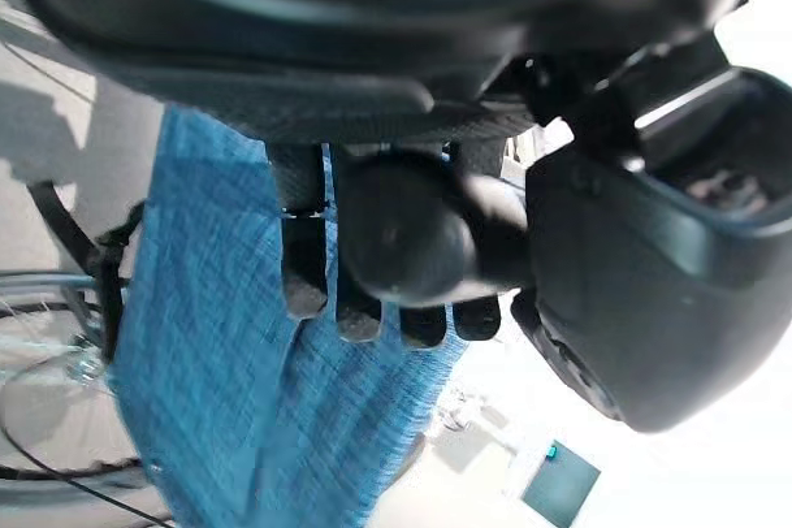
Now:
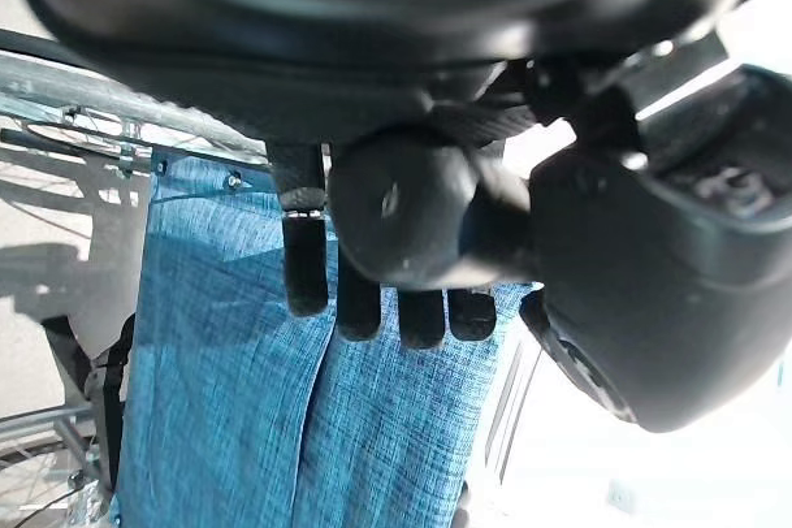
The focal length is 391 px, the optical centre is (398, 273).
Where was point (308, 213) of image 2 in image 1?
on the gripper
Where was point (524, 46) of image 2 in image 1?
on the gripper
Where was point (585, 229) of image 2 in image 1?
on the gripper
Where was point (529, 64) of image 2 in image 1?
on the gripper
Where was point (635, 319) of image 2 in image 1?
on the gripper
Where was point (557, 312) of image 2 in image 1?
on the gripper
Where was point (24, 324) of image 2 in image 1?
hidden
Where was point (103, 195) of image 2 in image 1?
hidden
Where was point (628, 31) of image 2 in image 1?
on the gripper
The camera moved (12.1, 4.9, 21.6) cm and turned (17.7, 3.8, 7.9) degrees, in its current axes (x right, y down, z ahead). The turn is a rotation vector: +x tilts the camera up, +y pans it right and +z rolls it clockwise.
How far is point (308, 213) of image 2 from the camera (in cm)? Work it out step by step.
Same point in image 1: it moves with the camera, so can't triangulate
Estimated depth ≈ 12.7 cm
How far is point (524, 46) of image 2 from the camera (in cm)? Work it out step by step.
Same point in image 1: it moves with the camera, so can't triangulate
Estimated depth ≈ 4.9 cm
